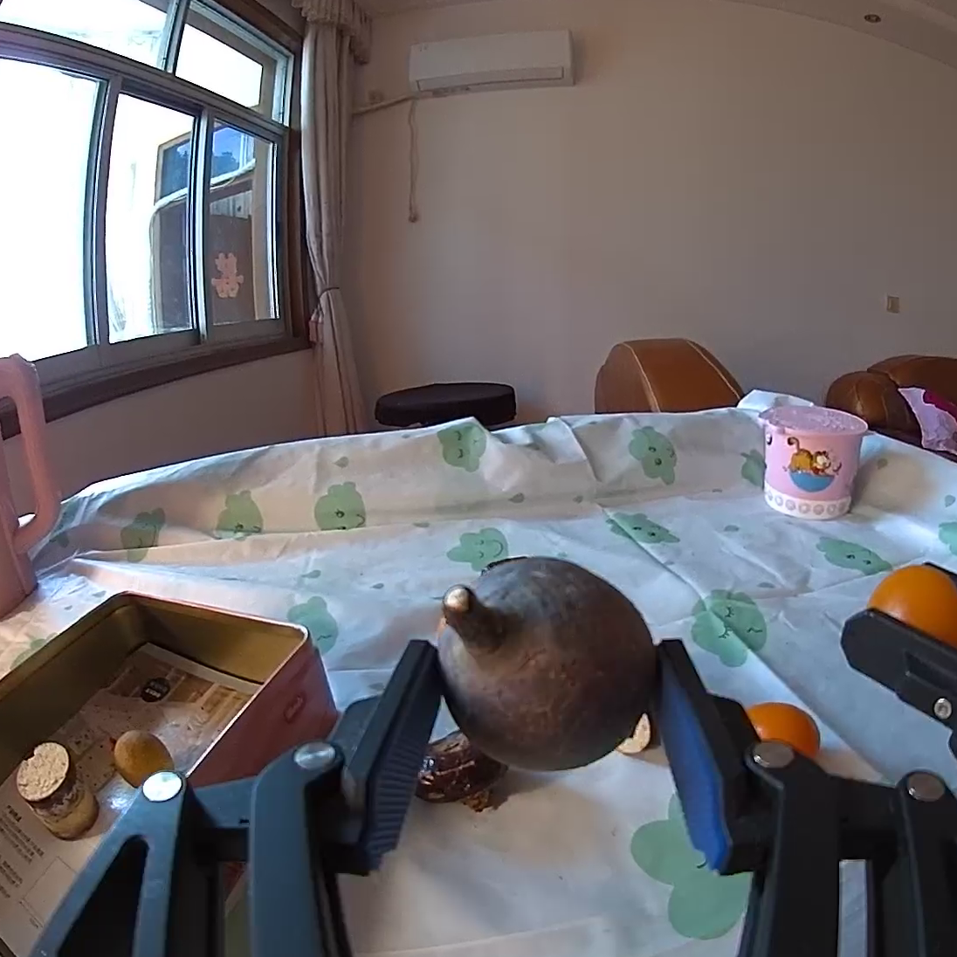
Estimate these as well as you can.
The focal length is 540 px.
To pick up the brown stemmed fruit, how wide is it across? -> About 44 millimetres.
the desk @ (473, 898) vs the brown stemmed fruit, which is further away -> It's the desk.
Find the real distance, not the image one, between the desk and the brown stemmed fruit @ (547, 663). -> Best guess: 107 millimetres.
